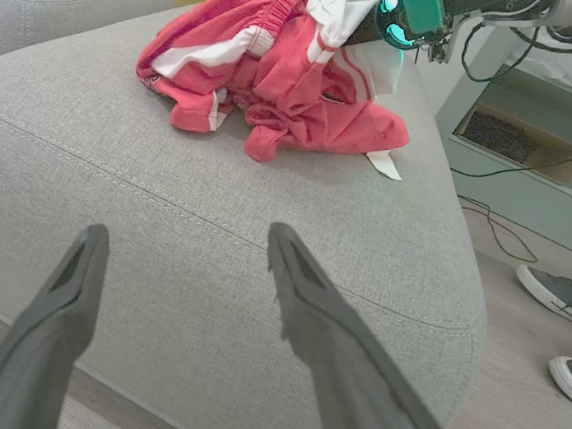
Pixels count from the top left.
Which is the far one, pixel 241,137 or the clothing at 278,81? pixel 241,137
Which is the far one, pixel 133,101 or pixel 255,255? pixel 133,101
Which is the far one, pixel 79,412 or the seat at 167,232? pixel 79,412
